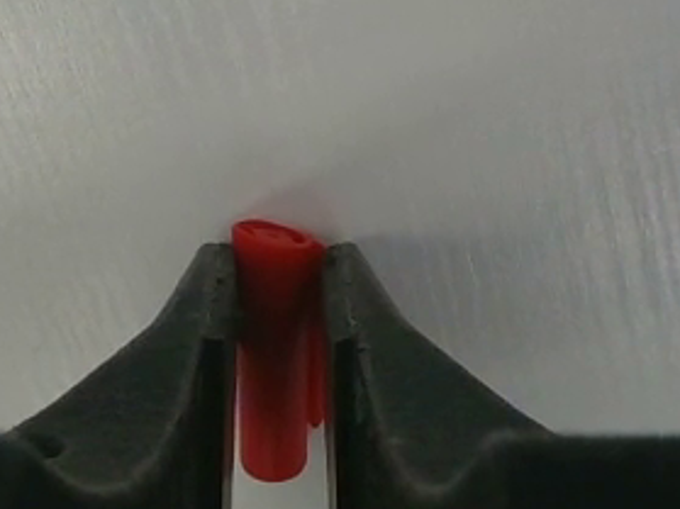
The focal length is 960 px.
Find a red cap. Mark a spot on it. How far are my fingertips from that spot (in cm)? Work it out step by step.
Where the fingertips would meet: pixel (281, 265), depth ≈ 15.0 cm
Red cap: pixel (281, 381), depth ≈ 14.7 cm
Forward = object depth − fingertip depth = 14.7 − 15.0 = -0.3 cm
Right of the fingertips ≈ 0.0 cm
Down from the fingertips ≈ 1.7 cm
Distance = √(forward² + right² + down²) = √((-0.3)² + 0.0² + 1.7²) = 1.7 cm
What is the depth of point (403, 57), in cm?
14.3
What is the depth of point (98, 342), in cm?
15.5
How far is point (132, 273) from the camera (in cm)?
15.2
